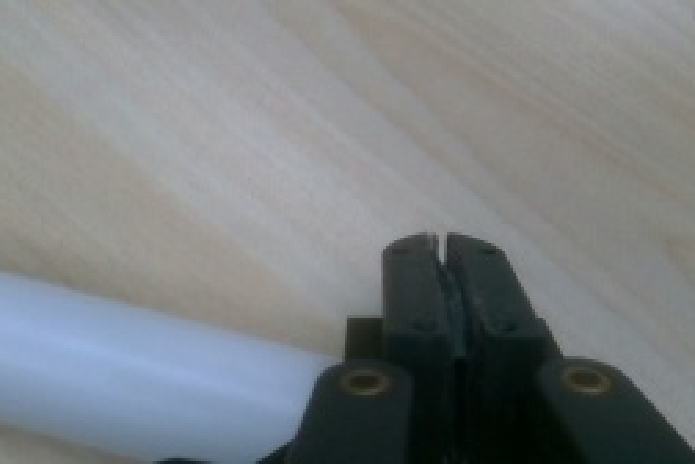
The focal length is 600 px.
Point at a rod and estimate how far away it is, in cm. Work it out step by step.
Pixel: (34, 349)
Edges: (33, 430), (69, 291)
Apparent span = √((69 − 33)² + (430 − 291)²) = 144 px
Actual span ≈ 2.5 cm
Depth = focal length × actual span / apparent span = 600 × 2.5 / 144 = 10.4 cm
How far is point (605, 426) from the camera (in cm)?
6.2
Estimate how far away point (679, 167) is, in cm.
14.7
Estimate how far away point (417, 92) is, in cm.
14.7
